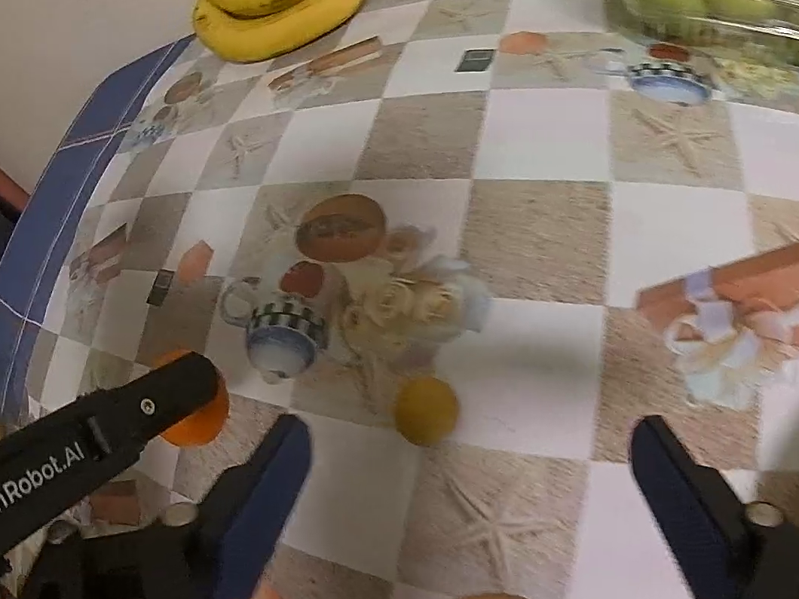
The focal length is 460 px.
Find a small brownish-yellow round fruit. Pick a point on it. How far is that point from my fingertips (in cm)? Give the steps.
Where the fingertips would meet: pixel (470, 424), depth ≈ 12.9 cm
Small brownish-yellow round fruit: pixel (424, 409), depth ≈ 16.3 cm
Forward = object depth − fingertip depth = 16.3 − 12.9 = 3.4 cm
Right of the fingertips ≈ -1.6 cm
Down from the fingertips ≈ 0.4 cm
Distance = √(forward² + right² + down²) = √(3.4² + (-1.6)² + 0.4²) = 3.8 cm
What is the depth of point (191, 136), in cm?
31.1
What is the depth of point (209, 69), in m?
0.359
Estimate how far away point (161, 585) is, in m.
0.053
